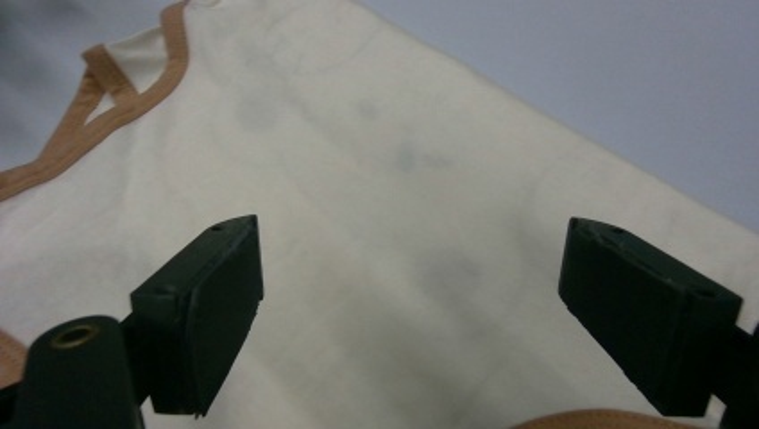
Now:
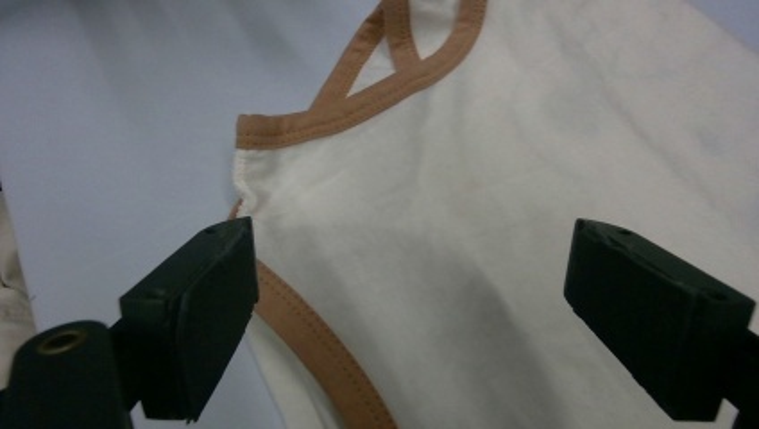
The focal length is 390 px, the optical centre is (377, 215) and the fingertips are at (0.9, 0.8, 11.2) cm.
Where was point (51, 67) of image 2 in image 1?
out of view
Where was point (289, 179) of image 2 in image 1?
[7, 229]
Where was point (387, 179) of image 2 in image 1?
[94, 207]
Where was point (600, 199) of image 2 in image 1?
[276, 179]
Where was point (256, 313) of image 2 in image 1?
out of view
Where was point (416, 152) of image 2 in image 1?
[120, 178]
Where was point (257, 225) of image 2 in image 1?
out of view
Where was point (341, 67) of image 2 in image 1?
[66, 120]
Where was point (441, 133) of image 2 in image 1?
[145, 156]
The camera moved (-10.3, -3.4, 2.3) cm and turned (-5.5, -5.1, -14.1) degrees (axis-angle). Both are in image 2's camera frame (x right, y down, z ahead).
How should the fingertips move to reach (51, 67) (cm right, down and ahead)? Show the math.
Match in image 1: out of view, so can't triangulate
Depth by eye ≈ 18.0 cm
Right of the camera ≈ -15.2 cm
Down from the camera ≈ -6.9 cm
From the fingertips = (right, down, depth) - fingertips = (-15.2, -6.9, 18.0) - (0.9, 0.8, 11.2) = (-16.1, -7.7, 6.8) cm
If I closed now, would that point be between the fingertips? no
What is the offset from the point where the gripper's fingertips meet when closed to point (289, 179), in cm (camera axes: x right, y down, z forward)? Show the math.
Match in image 1: (7, 229)
Lens distortion: small
Corrected for the turn = (7, 229) rotated by (5.5, 5.1, 14.1) degrees = (75, 111)
Disparity in x = 75 - 289 = -214 px
Pixels from centre = 75 - 377 = -302 px
Depth = (focal length × move right - pixels from centre × move ahead) / disparity = (390 × (-10.3) - (-302) × 2.3) / (-214) = (-4017 - (-694.6)) / (-214) = -3322.4 / (-214) = 15.5 cm
Right of the camera = (x - centre x) × depth / focal length = (289 - 377) × 15.5 / 390 = -3.5 cm
Down from the camera = (y - centre y) × depth / focal length = (179 - 215) × 15.5 / 390 = -1.4 cm
From the fingertips = (right, down, depth) - fingertips = (-3.5, -1.4, 15.5) - (0.9, 0.8, 11.2) = (-4.4, -2.2, 4.3) cm
If I closed now, would that point be between the fingertips? no
